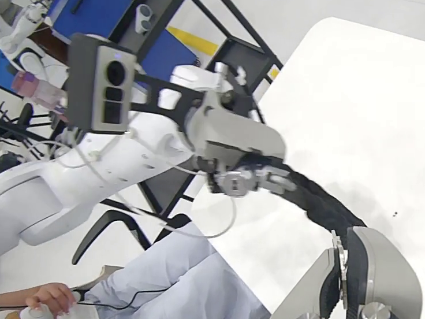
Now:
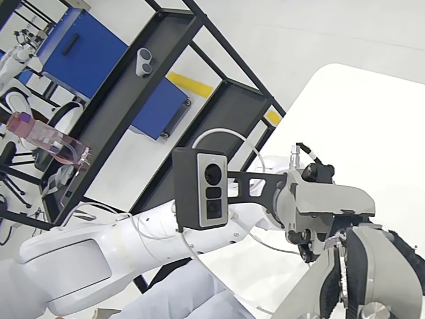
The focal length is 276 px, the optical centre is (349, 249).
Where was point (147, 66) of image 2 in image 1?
[146, 22]
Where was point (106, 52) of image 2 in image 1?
[112, 10]
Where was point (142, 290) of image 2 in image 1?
[144, 247]
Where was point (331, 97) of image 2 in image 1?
[325, 55]
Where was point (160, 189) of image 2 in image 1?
hidden
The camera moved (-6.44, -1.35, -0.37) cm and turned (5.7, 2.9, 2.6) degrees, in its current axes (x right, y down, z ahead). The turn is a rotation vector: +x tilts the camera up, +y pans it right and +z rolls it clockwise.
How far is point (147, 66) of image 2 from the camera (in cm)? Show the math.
Match in image 1: (146, 22)
Lens distortion: too large to triangulate
Depth ≈ 82.7 cm
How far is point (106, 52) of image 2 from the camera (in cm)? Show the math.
Match in image 1: (112, 10)
Lens distortion: too large to triangulate
Depth ≈ 147.7 cm
